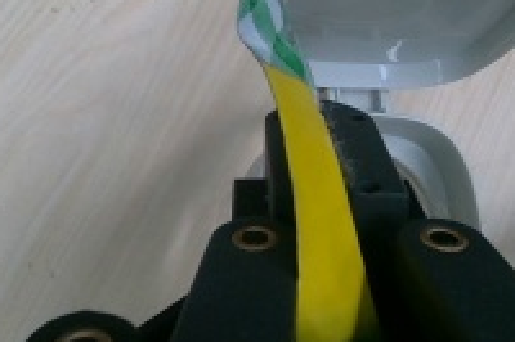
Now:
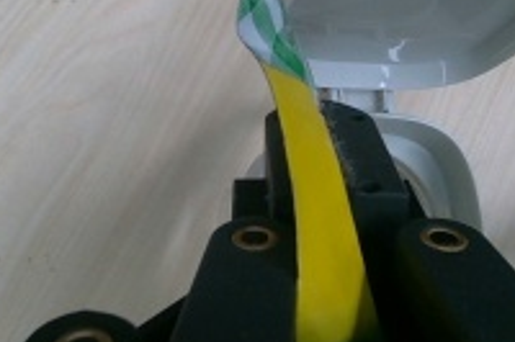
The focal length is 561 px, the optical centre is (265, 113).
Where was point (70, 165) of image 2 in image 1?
[70, 172]
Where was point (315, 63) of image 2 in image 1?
[314, 63]
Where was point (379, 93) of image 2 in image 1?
[377, 94]
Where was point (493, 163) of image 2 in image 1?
[490, 166]
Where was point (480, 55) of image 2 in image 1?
[474, 54]
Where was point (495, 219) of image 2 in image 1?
[494, 221]
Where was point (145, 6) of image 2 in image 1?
[144, 14]
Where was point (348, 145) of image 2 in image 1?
on the gripper
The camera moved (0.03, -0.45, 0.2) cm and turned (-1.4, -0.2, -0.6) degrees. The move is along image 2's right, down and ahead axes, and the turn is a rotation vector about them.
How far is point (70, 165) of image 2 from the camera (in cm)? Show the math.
Match in image 1: (70, 172)
Lens distortion: small
Without the rotation = (70, 172) rotated by (1.4, 0.2, 0.6) degrees = (72, 156)
Shift in y = 156 − 165 = -9 px, too small to triangulate
Estimated depth ≈ 26.6 cm
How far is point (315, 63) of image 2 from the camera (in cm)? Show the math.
Match in image 1: (314, 63)
Lens distortion: small
Without the rotation = (314, 63) rotated by (1.4, 0.2, 0.6) degrees = (317, 50)
Shift in y = 50 − 63 = -13 px
Pixels from centre = 50 − 113 = -63 px
Depth = (focal length × move down − pixels from centre × move ahead) ÷ shift = (561 × (-0.45) − (-63) × 0.2) ÷ (-13) = (-252.45 − (-12.6)) ÷ (-13) = -239.85 ÷ (-13) = 18.4 cm
